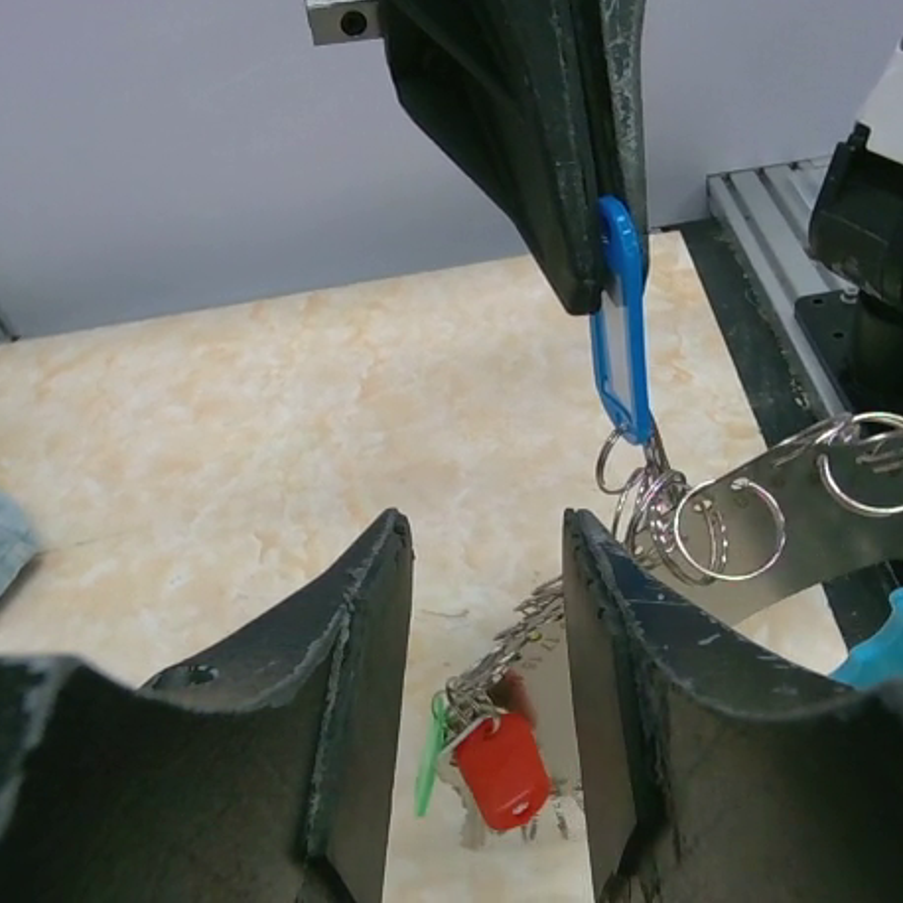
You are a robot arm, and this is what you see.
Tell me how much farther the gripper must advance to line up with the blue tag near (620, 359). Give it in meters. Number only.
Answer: 0.023
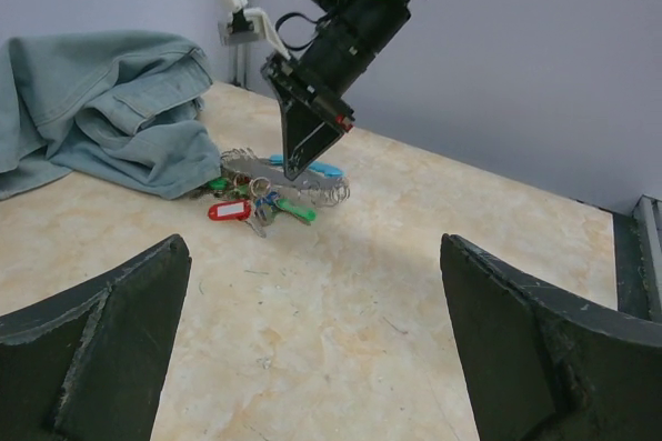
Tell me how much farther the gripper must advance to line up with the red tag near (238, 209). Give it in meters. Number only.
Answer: 0.219
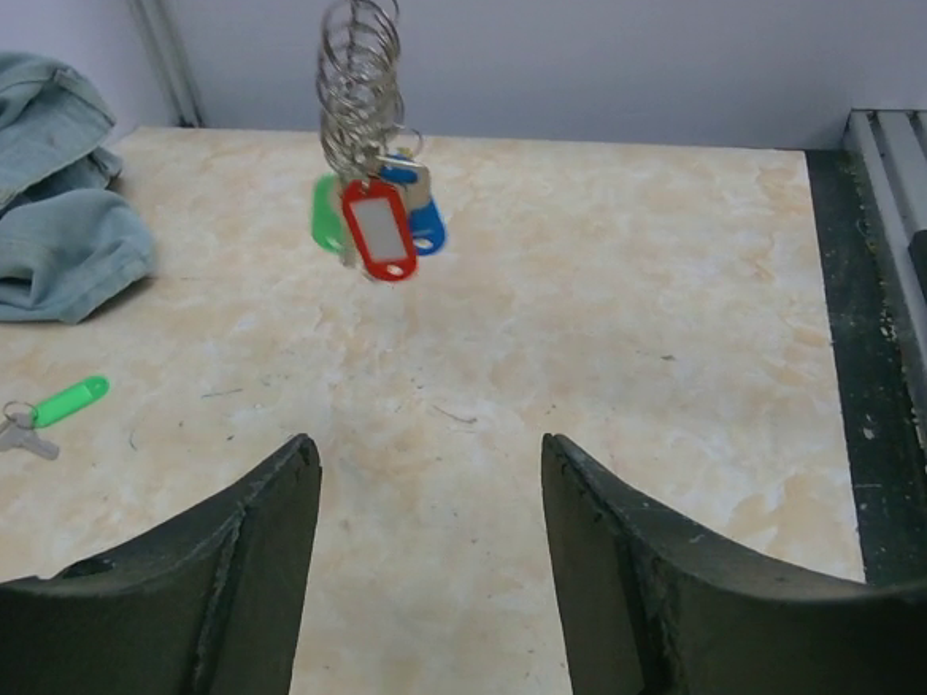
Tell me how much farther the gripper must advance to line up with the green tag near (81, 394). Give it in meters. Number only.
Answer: 0.151
